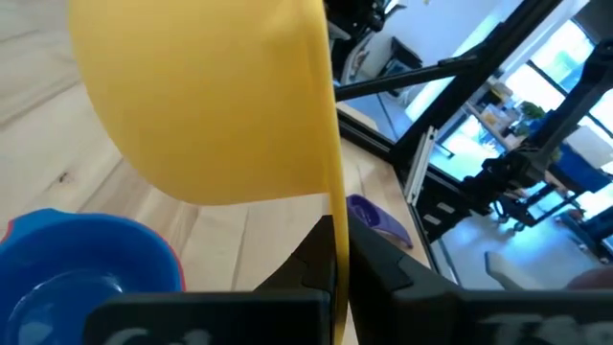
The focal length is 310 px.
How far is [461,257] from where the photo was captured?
2.344 meters

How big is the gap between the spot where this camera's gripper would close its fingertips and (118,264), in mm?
148

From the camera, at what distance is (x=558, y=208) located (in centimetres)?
352.5

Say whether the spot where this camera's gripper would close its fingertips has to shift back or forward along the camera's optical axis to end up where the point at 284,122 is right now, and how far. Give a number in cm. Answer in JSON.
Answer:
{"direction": "back", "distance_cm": 2.9}

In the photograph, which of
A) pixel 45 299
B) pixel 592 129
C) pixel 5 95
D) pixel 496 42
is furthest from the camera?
pixel 592 129

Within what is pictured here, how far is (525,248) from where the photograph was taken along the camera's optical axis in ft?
10.309

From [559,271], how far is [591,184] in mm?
939

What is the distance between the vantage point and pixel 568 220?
3672mm

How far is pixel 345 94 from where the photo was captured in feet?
1.782

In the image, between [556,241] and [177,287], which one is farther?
[556,241]

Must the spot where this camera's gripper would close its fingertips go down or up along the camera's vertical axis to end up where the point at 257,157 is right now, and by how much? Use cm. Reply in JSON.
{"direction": "up", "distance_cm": 2.4}

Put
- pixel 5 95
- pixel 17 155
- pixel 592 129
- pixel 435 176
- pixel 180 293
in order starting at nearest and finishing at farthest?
1. pixel 180 293
2. pixel 17 155
3. pixel 5 95
4. pixel 435 176
5. pixel 592 129

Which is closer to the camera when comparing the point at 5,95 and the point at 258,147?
the point at 258,147

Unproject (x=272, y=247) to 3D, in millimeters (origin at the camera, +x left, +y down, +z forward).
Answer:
(36, 69, 301)

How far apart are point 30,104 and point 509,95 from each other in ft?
13.678

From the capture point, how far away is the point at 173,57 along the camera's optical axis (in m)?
0.076

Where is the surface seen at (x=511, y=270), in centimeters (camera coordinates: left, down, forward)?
(-48.5, 22.7, 73.6)

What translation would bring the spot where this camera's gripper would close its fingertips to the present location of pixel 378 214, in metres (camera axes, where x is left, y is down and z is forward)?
(-0.083, 0.032, 0.306)

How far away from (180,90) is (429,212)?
0.697 meters

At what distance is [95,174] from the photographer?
0.251 meters

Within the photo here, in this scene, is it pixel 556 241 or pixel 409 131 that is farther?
pixel 556 241

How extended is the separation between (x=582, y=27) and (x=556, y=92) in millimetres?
791

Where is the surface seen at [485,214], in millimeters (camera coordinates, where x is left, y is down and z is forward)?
(-401, 87, 704)

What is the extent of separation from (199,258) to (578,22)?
502.1 cm

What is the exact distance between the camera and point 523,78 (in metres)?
3.752

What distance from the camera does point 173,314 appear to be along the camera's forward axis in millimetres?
36

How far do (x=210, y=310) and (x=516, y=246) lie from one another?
371.8 cm
